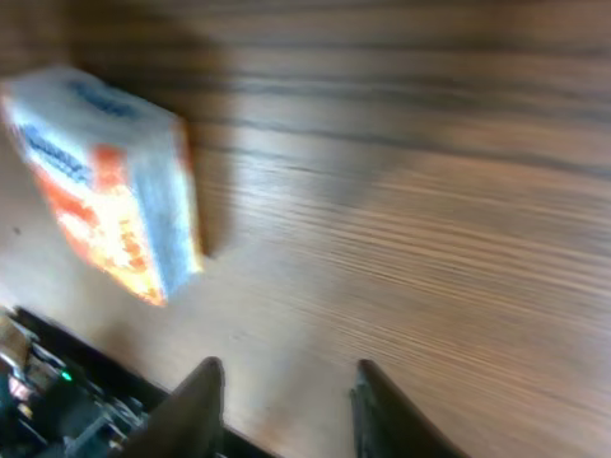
What is the depth value of the spot at pixel (435, 181)? In centimetres, please. Leave out the unit.
8.9
Between the spot at pixel (574, 328) and the spot at pixel (279, 106), how far is it? In centimetres, please. Leave out the unit.
8.5
Compared to the spot at pixel (541, 112), how much farther from the lens is the spot at pixel (279, 106)? In centimetres, please. Leave out the unit.
2.7
How far into the scene is the spot at pixel (32, 141), counting from the camera? In centimetres, please. Leave out the unit.
12.1
Could you estimate how far the spot at pixel (574, 328) is from the camera? In centimetres, please. Leave out the unit.
9.7
Roughly how far is the spot at pixel (32, 141) from the spot at pixel (469, 173) in the actual scene? In centimetres, please. Leave out the unit.
12.2
Depth to the spot at pixel (559, 76), please. In centimetres, please. Leave out the unit.
6.5
What is the Euclidean distance between the spot at pixel (559, 76) and the spot at pixel (541, 112)? In centimetres, please. Leave out the unit.
0.6
